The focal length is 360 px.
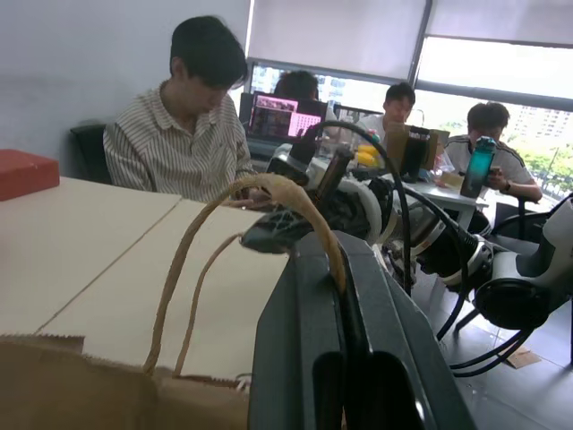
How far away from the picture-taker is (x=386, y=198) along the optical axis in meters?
0.326

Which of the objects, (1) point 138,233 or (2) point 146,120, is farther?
(2) point 146,120

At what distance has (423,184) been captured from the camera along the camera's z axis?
4.800 ft

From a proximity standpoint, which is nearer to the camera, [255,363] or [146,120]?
[255,363]

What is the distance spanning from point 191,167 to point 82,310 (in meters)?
0.684

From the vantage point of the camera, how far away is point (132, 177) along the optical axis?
3.207 ft

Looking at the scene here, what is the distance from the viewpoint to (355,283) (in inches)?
2.64

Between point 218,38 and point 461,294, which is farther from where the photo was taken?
point 218,38

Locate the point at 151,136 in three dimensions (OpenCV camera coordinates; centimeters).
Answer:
(-37.2, -22.2, 97.7)

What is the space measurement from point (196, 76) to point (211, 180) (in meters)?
0.318

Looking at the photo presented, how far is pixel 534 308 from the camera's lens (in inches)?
14.17

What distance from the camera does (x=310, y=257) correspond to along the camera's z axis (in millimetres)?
75

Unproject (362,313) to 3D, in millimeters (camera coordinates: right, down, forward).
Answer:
(13, 17, 61)

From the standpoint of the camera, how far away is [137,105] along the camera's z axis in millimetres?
980

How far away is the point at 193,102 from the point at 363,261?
38.88 inches

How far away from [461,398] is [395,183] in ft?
0.955

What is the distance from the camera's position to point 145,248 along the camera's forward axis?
56.8 centimetres

